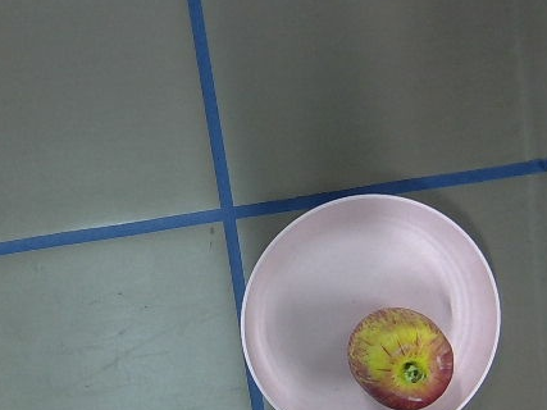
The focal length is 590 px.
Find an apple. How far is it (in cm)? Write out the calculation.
Position in the image: (400, 358)
Edge pixels: (362, 320), (438, 396)
Span in pixels = sqrt((438 - 362)^2 + (396 - 320)^2) = 107 px
True span ≈ 7.4 cm
Distance = focal length * true span / span in pixels = 590 * 7.4 / 107 = 40.8 cm
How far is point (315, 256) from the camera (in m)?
0.472
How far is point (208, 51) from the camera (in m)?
0.455
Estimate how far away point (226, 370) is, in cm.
49.1
